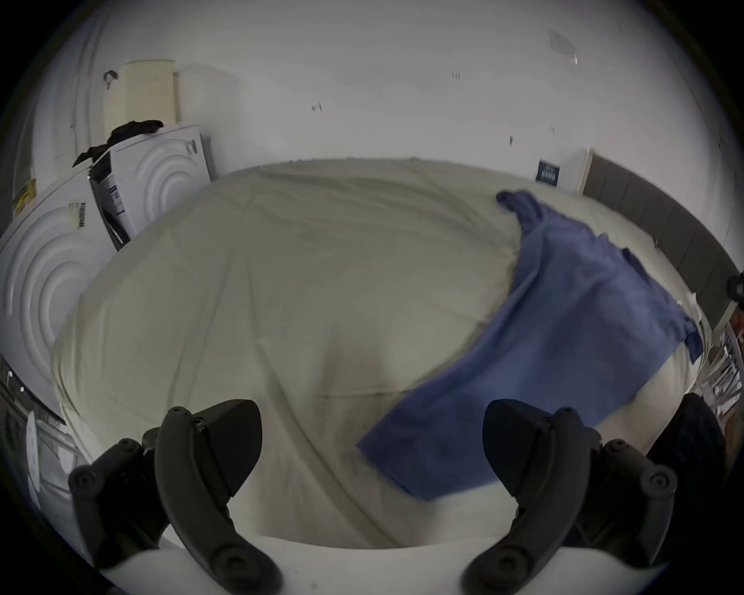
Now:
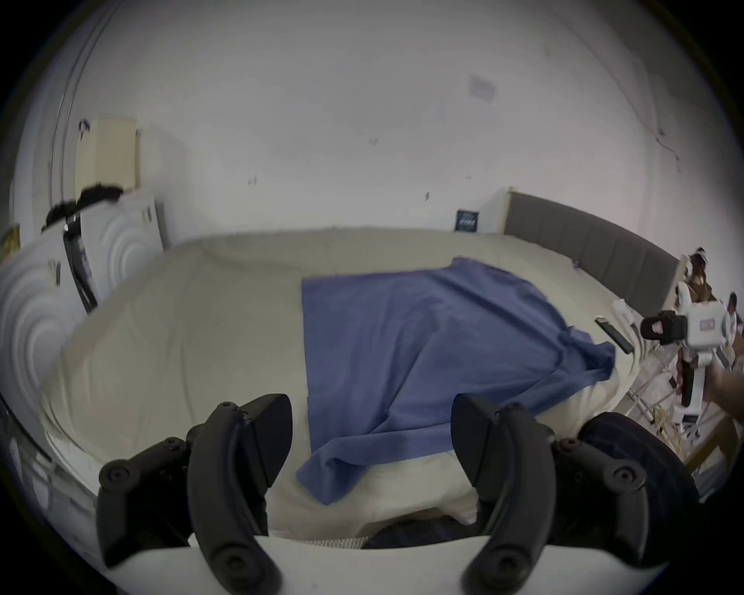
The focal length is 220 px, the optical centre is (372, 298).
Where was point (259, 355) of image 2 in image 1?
[383, 280]
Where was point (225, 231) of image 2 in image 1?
[284, 160]
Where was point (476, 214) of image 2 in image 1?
[556, 169]
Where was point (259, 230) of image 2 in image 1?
[324, 158]
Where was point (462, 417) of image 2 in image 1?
on the gripper
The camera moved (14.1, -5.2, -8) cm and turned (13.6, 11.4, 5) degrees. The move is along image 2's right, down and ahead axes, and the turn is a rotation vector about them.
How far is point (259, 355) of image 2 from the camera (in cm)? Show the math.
In image 1: (383, 280)
Lens distortion: too large to triangulate
Depth by eye ~ 30.7 cm
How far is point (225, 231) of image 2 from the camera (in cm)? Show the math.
In image 1: (284, 160)
Lens distortion: too large to triangulate
Depth by eye ~ 103.3 cm
